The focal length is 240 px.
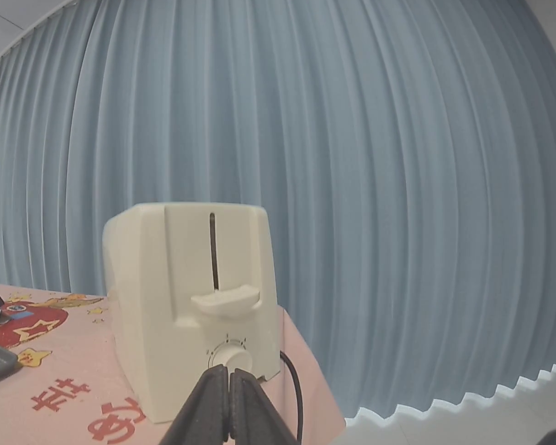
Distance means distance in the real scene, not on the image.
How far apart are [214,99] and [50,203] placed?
107.4 centimetres

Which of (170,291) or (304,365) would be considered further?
(304,365)

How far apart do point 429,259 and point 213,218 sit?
3.319 ft

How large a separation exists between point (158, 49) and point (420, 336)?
1.830 m

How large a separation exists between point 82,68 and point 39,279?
4.331 feet

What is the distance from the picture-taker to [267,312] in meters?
0.191

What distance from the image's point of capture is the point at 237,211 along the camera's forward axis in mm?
184

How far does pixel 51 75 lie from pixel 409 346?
2.562 meters

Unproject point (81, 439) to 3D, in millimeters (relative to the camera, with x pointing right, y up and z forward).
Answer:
(-125, -145, 82)

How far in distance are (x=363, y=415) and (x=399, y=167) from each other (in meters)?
1.135

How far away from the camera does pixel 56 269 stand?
0.936 meters

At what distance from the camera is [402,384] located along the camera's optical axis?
0.899 meters

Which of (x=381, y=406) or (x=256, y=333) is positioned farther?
(x=381, y=406)

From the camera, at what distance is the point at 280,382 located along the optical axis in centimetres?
19.2

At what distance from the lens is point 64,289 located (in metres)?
0.917

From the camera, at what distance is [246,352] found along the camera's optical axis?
0.512ft

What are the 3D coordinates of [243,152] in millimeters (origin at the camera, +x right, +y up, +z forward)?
(-134, 291, 963)

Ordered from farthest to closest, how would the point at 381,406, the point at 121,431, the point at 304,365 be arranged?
the point at 381,406 → the point at 304,365 → the point at 121,431

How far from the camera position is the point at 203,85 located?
97.0cm

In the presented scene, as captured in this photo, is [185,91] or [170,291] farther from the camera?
[185,91]

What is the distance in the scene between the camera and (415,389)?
89.1 cm

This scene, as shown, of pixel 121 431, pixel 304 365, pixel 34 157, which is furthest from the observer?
pixel 34 157

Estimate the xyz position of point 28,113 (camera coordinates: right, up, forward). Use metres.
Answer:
(-1.653, 0.841, 1.009)
